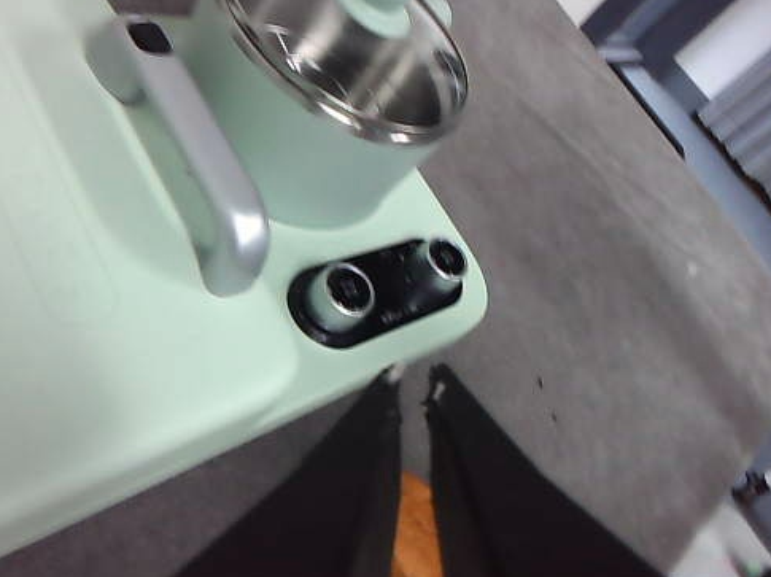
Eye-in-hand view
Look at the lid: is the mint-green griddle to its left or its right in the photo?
Left
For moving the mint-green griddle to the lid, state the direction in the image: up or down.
Up
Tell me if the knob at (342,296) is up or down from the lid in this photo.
Down
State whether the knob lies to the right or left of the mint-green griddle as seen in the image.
Right
